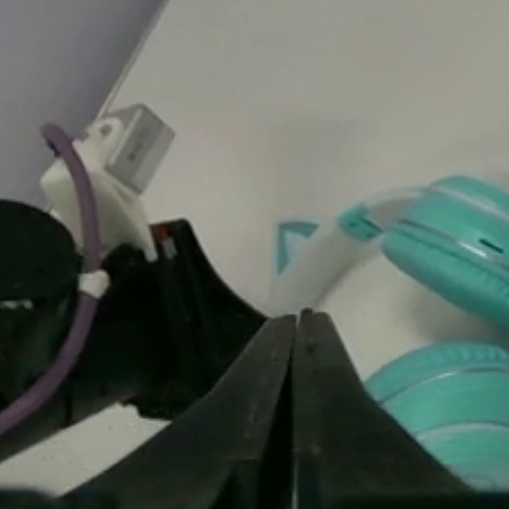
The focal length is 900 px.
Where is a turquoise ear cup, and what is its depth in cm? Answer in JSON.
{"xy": [469, 238], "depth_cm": 40.5}
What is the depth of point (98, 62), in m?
0.85
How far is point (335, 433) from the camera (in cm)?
9.2
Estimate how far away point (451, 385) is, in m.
0.39
